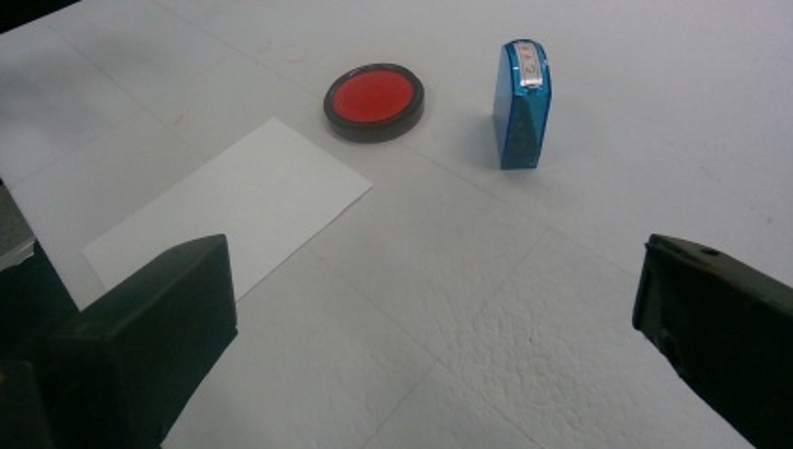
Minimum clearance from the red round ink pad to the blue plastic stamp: 4.6cm
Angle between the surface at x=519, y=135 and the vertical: 2 degrees
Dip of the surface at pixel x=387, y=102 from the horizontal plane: 2 degrees
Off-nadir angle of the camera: 35 degrees
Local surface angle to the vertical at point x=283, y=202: 89 degrees
